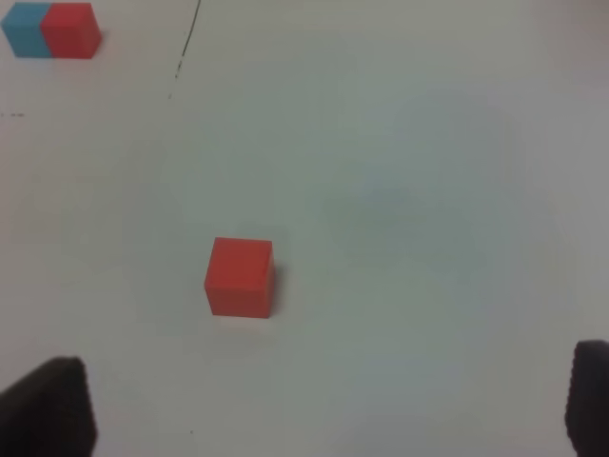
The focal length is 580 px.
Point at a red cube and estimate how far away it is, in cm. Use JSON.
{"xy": [240, 276], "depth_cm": 32.4}
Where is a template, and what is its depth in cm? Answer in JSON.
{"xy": [52, 29], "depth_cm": 48.1}
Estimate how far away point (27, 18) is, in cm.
48.6
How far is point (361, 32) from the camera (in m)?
0.53
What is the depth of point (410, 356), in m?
0.33
